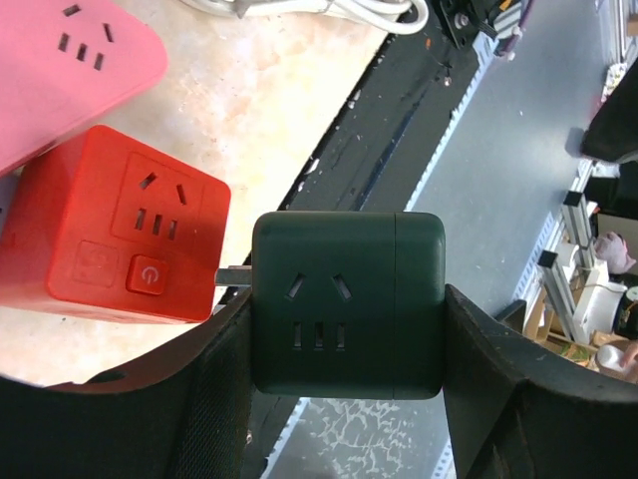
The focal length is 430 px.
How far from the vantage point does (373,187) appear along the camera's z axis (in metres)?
0.36

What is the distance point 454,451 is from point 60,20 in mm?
201

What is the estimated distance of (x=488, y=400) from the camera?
9.3cm

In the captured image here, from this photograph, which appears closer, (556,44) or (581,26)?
(556,44)

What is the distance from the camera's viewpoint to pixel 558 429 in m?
0.06

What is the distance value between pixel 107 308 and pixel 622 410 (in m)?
0.14

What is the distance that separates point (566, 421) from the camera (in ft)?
0.20

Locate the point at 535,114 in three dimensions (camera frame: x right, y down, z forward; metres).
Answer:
(0.296, -0.171, 0.565)

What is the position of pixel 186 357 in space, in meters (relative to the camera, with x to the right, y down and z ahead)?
(-0.026, 0.023, 0.087)

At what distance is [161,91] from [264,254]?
5.92 inches

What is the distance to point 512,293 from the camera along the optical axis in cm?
66.4

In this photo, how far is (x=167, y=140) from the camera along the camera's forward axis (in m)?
0.24

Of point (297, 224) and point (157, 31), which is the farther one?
point (157, 31)

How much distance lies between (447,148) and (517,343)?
0.37 m

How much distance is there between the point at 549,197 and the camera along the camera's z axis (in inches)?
26.81

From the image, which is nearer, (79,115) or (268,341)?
(268,341)

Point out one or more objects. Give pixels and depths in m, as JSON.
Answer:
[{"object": "red cube socket", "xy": [107, 239], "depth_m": 0.145}, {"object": "dark green cube adapter", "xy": [347, 302], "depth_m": 0.122}]

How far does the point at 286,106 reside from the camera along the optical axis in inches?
11.42
